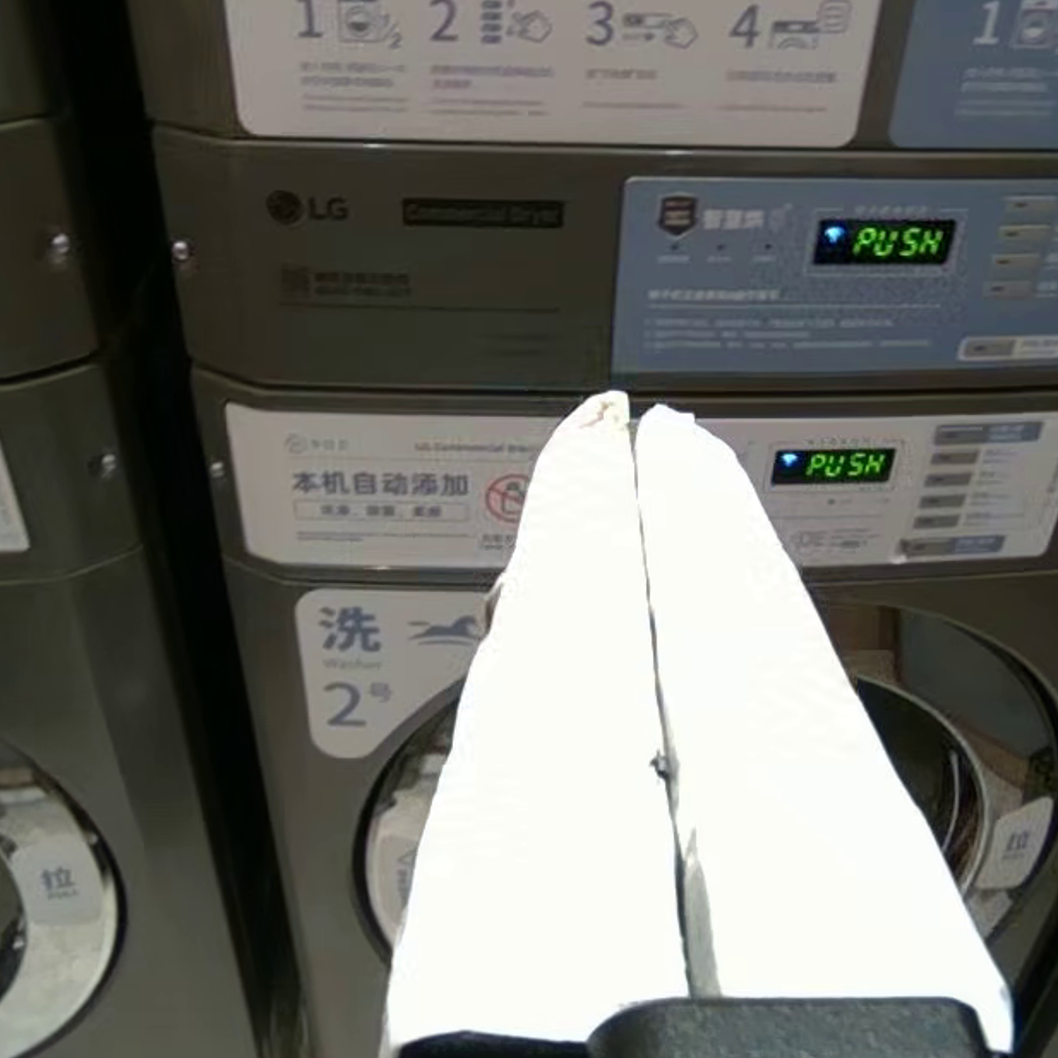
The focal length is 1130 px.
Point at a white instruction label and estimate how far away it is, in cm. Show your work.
Location: (432, 26)
Edge pixels: (227, 19), (873, 37)
Size in the image = √((873 - 227)² + (37 - 19)²) = 646 px
Physical size ≈ 28.4 cm
Depth = focal length · physical size / size in the image = 1130 · 28.4 / 646 = 49.7 cm
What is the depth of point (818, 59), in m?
0.503
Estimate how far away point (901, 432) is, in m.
0.627
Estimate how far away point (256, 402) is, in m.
0.605
